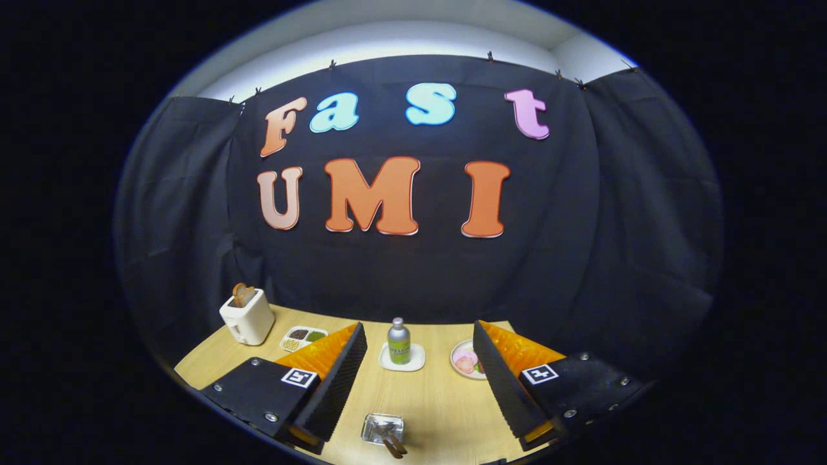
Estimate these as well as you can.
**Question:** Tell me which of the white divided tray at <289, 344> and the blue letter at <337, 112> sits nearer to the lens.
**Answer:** The white divided tray.

